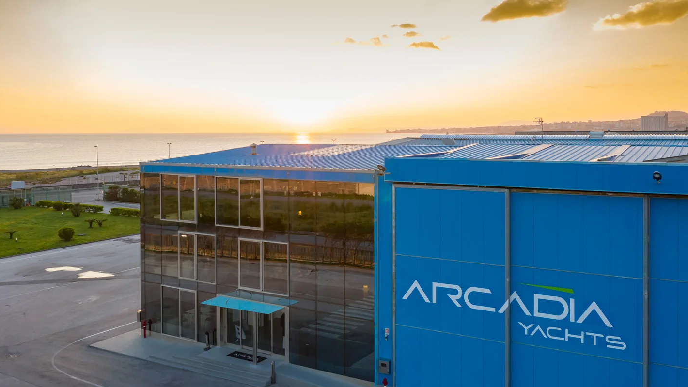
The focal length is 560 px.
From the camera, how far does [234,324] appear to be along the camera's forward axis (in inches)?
1075

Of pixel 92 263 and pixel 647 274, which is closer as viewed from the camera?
pixel 647 274

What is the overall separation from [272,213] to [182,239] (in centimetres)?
602

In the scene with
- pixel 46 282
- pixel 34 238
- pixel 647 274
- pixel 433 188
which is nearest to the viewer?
pixel 647 274

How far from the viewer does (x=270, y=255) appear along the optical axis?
25.8 metres

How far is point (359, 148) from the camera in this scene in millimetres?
34026

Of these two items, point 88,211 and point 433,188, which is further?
point 88,211

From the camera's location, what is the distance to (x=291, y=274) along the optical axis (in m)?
25.1

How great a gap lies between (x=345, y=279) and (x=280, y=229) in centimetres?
411

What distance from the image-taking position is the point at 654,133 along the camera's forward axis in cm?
3517

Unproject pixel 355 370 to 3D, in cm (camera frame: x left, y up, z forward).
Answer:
(-47, -743, 2321)

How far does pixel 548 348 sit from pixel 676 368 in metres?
3.79

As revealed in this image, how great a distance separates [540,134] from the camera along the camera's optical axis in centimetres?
3836

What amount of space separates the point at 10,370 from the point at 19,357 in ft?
5.69

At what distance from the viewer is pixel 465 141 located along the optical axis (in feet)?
109

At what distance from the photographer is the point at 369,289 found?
74.5ft

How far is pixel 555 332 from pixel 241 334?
14.9 meters

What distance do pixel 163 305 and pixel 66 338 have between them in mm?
5493

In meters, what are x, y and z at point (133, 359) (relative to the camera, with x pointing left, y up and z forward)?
(10.06, -7.94, 26.53)

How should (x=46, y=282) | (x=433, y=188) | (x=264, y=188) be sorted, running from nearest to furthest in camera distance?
(x=433, y=188) < (x=264, y=188) < (x=46, y=282)

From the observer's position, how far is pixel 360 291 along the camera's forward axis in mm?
22973

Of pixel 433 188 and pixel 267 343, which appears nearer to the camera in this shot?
pixel 433 188

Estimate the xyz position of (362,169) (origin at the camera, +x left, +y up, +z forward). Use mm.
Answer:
(-775, 1007, 23165)
